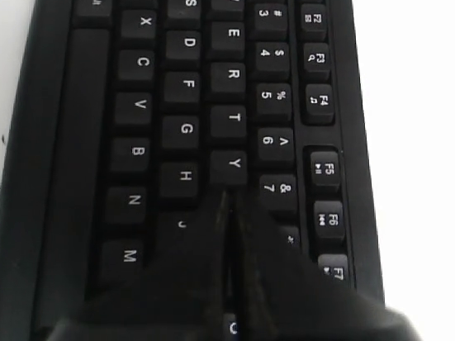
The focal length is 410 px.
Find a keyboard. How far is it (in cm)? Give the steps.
Position in the image: (188, 68)
Edges: (8, 146), (361, 108)
Size in pixels = √((361 - 8)² + (146 - 108)²) = 355 px
Physical size ≈ 14.6 cm
Depth = focal length × physical size / size in pixels = 410 × 14.6 / 355 = 16.9 cm
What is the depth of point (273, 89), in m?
0.170
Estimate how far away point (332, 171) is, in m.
0.160
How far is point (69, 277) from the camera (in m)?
0.145
